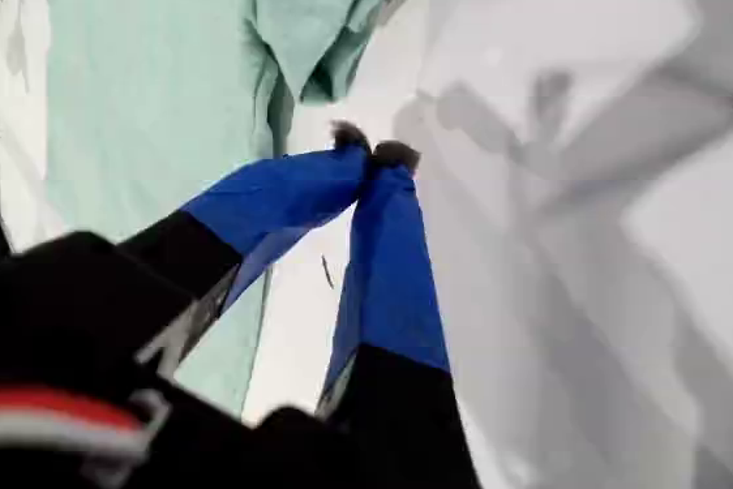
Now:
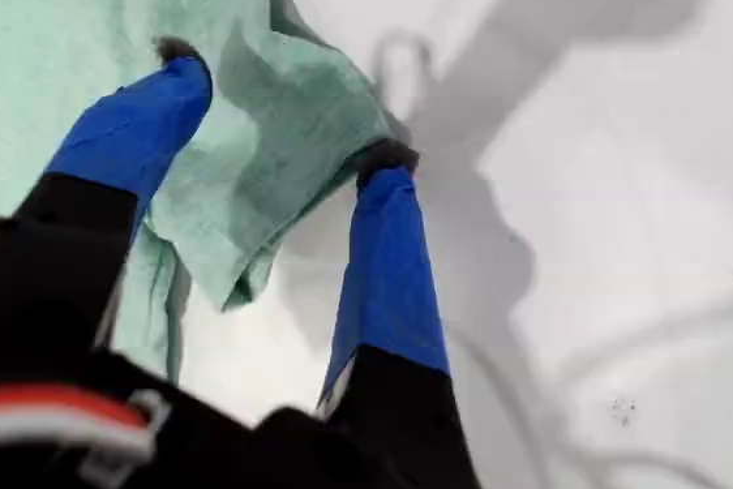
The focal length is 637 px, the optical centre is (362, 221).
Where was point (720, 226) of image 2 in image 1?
out of view
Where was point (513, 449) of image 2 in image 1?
[585, 203]
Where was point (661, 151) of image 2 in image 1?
out of view
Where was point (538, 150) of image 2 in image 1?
out of view
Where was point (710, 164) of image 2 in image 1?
out of view
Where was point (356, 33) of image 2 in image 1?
out of view
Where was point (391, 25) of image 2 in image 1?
out of view
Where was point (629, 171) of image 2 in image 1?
out of view
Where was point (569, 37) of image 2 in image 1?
out of view
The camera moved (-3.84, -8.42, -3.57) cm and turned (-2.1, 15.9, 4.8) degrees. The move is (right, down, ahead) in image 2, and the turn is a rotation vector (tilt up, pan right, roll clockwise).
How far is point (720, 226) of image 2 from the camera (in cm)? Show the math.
Same point in image 1: out of view, so can't triangulate
Depth ~ 15.0 cm
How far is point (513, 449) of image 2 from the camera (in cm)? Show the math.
Same point in image 1: (585, 203)
Lens distortion: small
Corrected for the turn = (585, 203) rotated by (2.1, -15.9, -4.8) degrees = (397, 171)
Disparity in y = 171 - 449 = -278 px
Pixels from centre = 171 - 221 = -50 px
Depth = (focal length * move down - pixels from centre * move ahead) / disparity = (637 * (-8.42) - (-50) * (-3.57)) / (-278) = (-5363.54 - 178.5) / (-278) = -5542.04 / (-278) = 19.9 cm
